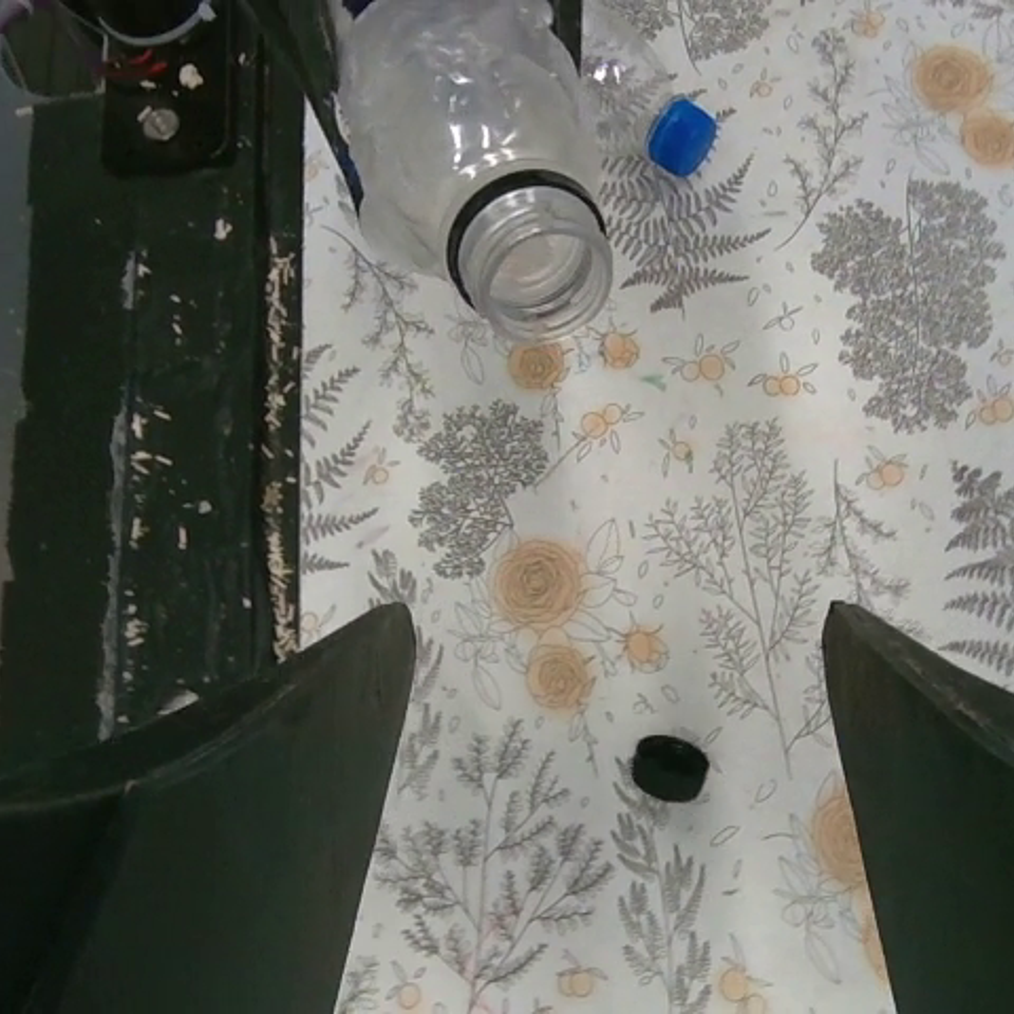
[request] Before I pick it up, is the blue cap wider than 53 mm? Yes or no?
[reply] no
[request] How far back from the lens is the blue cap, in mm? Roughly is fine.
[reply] Close to 367 mm.
